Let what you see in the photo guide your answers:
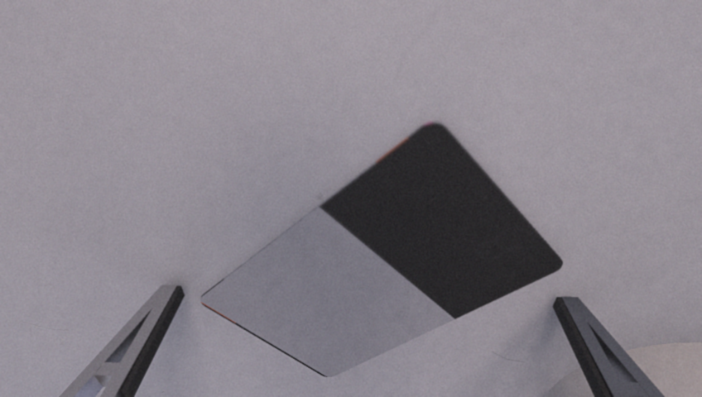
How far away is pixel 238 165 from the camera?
0.279 feet

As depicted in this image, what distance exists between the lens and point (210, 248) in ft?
0.330

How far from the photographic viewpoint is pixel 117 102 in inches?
3.06

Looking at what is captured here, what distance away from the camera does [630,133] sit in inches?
2.96

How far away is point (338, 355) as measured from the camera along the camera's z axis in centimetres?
12.5

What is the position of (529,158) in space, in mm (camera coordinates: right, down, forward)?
(37, -8, 80)

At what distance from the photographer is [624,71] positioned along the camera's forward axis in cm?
6.8

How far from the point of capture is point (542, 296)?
0.104 metres

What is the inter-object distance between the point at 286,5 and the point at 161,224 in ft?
0.204

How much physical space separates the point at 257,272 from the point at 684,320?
118 millimetres

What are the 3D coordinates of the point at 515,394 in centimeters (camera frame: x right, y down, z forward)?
(5.7, 6.9, 13.4)

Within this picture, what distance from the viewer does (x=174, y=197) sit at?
9.1cm

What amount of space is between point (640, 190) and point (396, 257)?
5.5 cm
